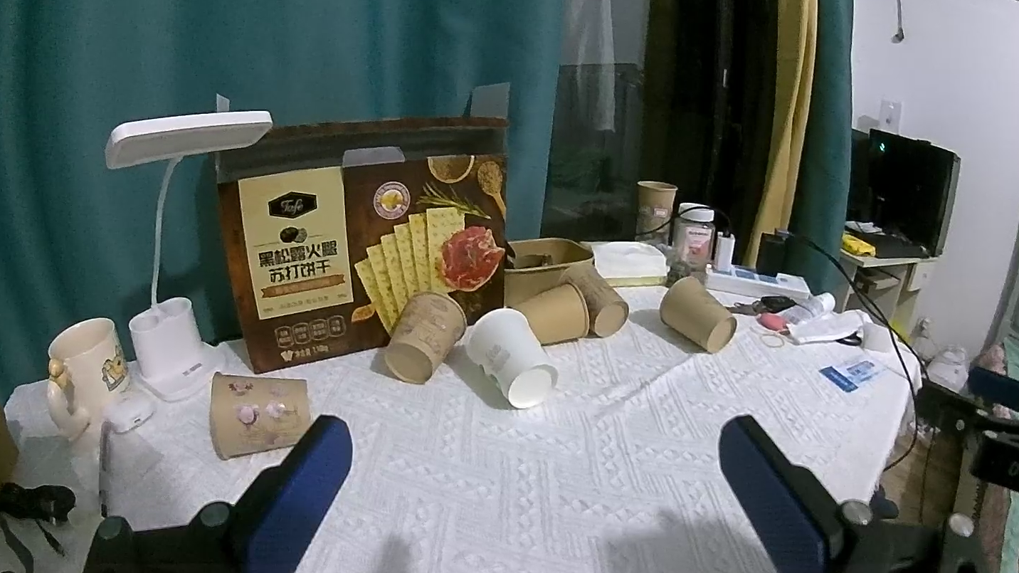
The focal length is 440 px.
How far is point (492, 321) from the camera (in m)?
0.431
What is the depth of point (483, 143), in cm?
48.4
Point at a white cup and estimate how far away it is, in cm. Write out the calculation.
Pixel: (504, 347)
Edges: (481, 318), (548, 394)
Size in pixels = √((548 − 481)² + (394 − 318)²) = 101 px
Real size ≈ 9.9 cm
Distance from the camera = focal length × real size / size in pixels = 440 × 9.9 / 101 = 43.1 cm
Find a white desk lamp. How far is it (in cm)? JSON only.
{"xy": [176, 364], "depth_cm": 36.7}
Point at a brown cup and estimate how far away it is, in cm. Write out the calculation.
Pixel: (430, 324)
Edges: (399, 319), (446, 355)
Size in pixels = √((446 − 399)² + (355 − 319)²) = 59 px
Real size ≈ 6.2 cm
Distance from the camera = focal length × real size / size in pixels = 440 × 6.2 / 59 = 46.2 cm
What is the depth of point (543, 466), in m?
0.340
